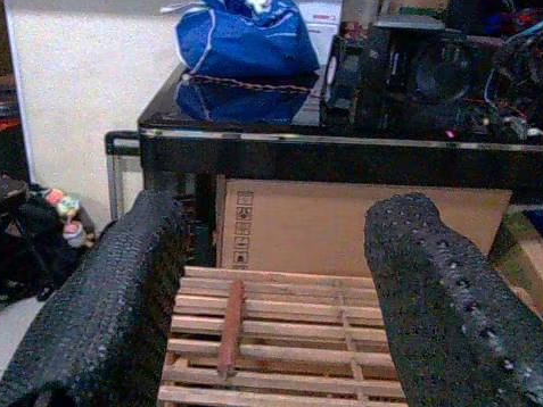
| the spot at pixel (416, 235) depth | 8.4 cm |
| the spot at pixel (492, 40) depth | 87.0 cm |
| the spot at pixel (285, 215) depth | 75.4 cm |
